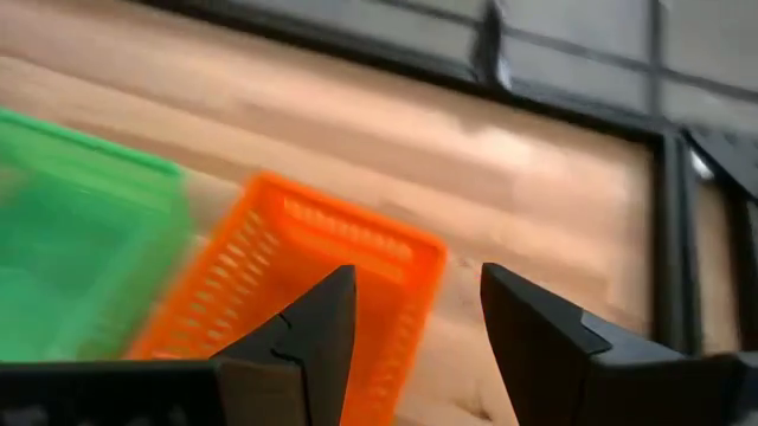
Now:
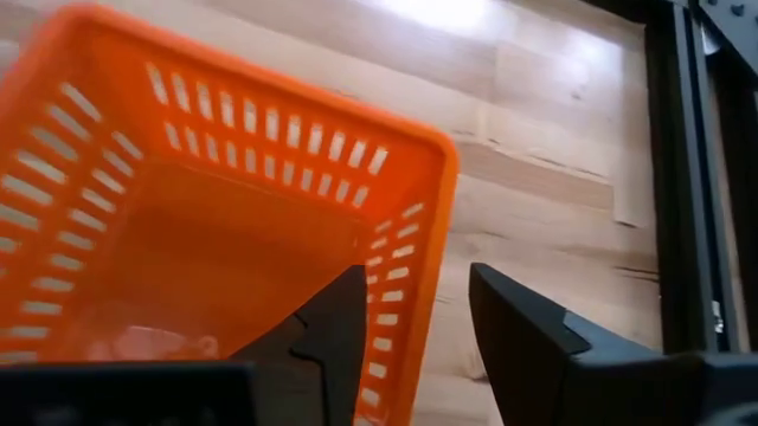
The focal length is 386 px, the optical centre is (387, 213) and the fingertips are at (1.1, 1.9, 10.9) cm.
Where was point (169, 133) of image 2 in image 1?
[295, 228]
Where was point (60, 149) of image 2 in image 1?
[244, 242]
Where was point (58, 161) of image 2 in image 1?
[242, 248]
